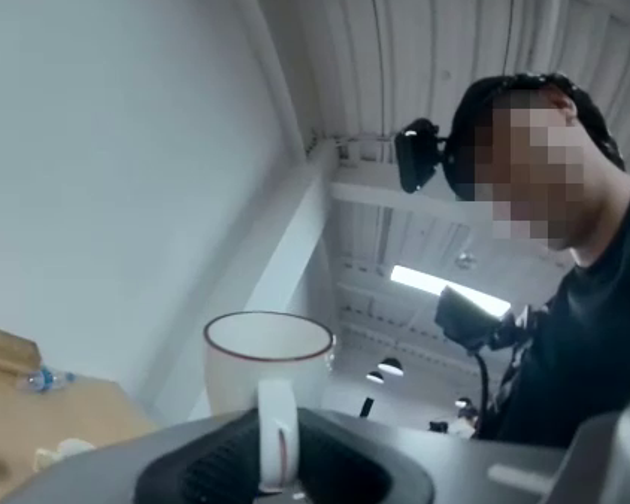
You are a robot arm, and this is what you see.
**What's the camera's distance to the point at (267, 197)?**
Roughly 1.46 metres.

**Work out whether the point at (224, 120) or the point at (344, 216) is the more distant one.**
The point at (344, 216).

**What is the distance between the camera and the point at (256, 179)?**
Roughly 1.30 metres.

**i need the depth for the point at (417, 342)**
Roughly 3.76 metres.

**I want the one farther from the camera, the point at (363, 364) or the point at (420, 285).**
The point at (363, 364).

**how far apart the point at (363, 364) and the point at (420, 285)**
Roughly 2.97 metres.

